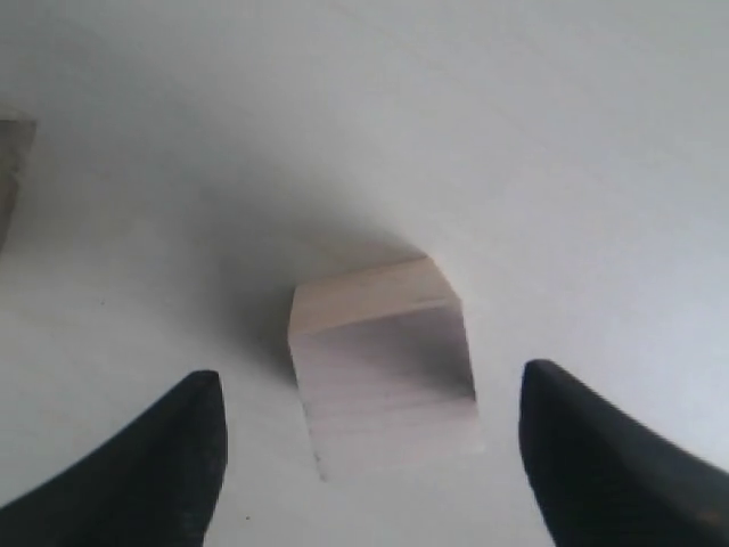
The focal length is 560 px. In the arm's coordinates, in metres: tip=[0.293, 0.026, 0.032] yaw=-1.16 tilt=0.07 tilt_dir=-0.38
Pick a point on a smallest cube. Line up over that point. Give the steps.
Smallest cube: at (382, 369)
Spot straight below the gripper: (367, 390)
Error right in the picture ≈ 0.003 m
Error up in the picture ≈ 0.005 m
Picture right, in the arm's axes = (cos(yaw), sin(yaw)) = (cos(-1.16), sin(-1.16)) = (0.399, -0.917)
Picture up, in the arm's axes = (-sin(yaw), cos(yaw)) = (0.917, 0.399)
Move = error right * picture right + error up * picture up = 0.003 * (0.399, -0.917) + 0.005 * (0.917, 0.399) = (0.006, -0.001) m
Goal = tip + move = (0.293, 0.026) + (0.006, -0.001) = (0.299, 0.025) m
Length of the move = sqrt(0.006^2 + (-0.001)^2) = 0.006 m
Lined up already (within 0.02 m)? 0.006 < 0.02, so yes
